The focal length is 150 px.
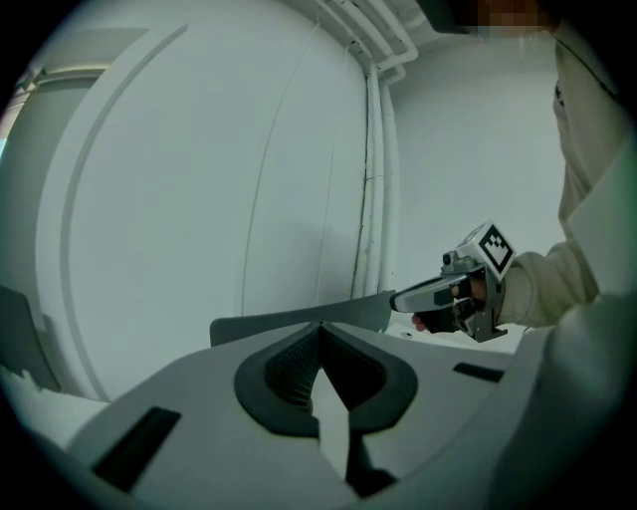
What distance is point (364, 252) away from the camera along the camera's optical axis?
66.0 cm

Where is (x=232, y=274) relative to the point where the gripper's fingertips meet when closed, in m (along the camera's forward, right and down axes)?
(0.246, -0.232, 0.003)

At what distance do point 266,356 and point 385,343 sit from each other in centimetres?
6.5

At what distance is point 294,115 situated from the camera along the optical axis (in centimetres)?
41.2

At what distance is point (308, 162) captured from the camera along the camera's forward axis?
473 mm

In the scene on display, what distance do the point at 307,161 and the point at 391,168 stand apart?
1.724 feet

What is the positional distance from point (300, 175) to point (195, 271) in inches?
16.05

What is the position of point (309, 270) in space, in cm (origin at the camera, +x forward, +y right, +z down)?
(51.7, -3.6, 6.2)

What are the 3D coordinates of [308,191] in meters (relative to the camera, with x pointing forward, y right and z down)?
(0.486, -0.038, -0.204)

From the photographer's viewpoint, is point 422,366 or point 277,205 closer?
point 422,366

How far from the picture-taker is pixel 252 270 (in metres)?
0.39

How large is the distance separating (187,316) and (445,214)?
3.516 ft

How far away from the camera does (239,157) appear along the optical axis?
0.33 meters

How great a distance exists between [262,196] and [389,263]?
0.60 m

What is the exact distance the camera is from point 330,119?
52.0 cm

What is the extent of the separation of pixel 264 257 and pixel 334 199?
1.136 ft

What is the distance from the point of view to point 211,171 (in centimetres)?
29.5

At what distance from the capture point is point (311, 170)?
0.49m

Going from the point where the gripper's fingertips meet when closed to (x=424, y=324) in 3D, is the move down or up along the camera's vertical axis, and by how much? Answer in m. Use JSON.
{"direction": "down", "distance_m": 0.058}

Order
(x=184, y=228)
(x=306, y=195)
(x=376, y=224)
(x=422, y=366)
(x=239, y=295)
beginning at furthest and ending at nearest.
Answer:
(x=376, y=224)
(x=306, y=195)
(x=239, y=295)
(x=184, y=228)
(x=422, y=366)

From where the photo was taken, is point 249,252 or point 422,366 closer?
point 422,366

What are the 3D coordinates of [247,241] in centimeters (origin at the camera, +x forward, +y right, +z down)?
(37.7, -19.1, -2.9)

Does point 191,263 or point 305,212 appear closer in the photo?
point 191,263

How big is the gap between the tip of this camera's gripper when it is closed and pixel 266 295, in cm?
36.2

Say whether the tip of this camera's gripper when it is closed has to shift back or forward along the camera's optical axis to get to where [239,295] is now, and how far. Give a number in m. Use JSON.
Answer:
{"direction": "forward", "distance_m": 0.261}

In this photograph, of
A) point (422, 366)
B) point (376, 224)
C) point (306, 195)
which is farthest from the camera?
point (376, 224)

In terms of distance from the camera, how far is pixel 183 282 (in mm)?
280
